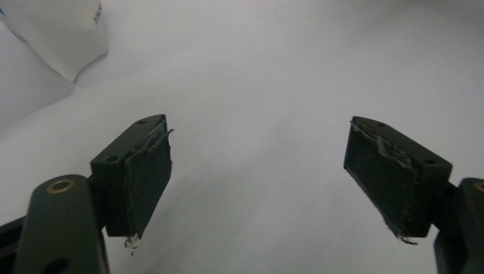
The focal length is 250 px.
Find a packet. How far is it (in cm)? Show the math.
Position in the image: (59, 25)
Endpoints: (21, 40), (106, 40)
Span in pixels = 106 − 21 = 85 px
Real span ≈ 4.7 cm
Depth = focal length × real span ÷ span in pixels = 250 × 4.7 ÷ 85 = 13.8 cm
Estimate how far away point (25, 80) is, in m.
0.142
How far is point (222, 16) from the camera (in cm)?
19.5
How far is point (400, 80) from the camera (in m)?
0.188
